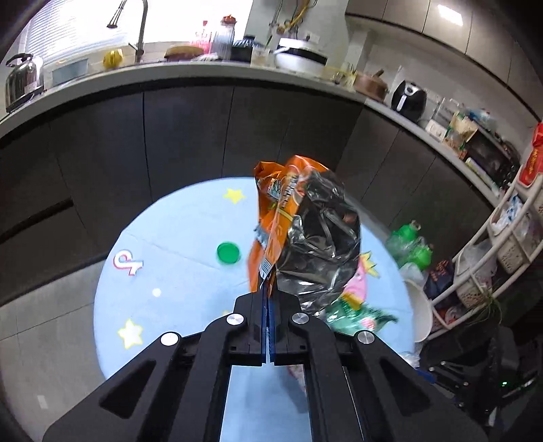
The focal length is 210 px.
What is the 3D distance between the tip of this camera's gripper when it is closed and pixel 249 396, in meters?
0.181

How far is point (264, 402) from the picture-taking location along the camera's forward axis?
0.189 metres

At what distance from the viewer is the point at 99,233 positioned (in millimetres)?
689

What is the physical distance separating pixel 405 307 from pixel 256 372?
1.006 feet

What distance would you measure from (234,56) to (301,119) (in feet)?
1.686

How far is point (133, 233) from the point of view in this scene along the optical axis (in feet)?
1.023

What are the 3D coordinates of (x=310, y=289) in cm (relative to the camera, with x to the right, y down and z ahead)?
(2.8, 3.8, 12.6)

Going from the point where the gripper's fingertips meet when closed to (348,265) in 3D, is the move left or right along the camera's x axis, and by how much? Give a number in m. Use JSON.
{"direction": "right", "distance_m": 0.054}

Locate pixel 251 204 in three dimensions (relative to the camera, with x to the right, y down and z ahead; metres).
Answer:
(-0.030, -0.050, 0.427)

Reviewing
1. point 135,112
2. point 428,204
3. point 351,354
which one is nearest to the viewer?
point 351,354

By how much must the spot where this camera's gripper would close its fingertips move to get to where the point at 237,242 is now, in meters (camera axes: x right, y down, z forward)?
(-0.049, -0.010, 0.222)

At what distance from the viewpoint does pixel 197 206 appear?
391 mm

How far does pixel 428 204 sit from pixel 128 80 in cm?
164.7

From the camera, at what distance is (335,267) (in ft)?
0.416

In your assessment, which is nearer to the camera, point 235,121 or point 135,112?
point 135,112

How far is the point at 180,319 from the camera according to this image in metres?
0.243

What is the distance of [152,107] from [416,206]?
154.6cm

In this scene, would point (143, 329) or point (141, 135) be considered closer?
point (143, 329)

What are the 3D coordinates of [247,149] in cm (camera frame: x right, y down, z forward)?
(-8.6, -36.8, 92.9)

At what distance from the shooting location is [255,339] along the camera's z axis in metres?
0.074

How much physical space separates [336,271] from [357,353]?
70mm

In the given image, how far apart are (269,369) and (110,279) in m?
0.263

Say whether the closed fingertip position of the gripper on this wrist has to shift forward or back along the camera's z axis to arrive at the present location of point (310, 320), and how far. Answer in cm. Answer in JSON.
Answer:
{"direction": "back", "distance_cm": 5.2}

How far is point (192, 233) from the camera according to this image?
1.131ft

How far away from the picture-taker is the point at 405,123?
3.273 ft

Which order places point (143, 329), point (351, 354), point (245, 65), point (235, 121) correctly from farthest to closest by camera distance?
point (235, 121), point (245, 65), point (143, 329), point (351, 354)

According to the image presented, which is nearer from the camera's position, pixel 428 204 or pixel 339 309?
pixel 339 309
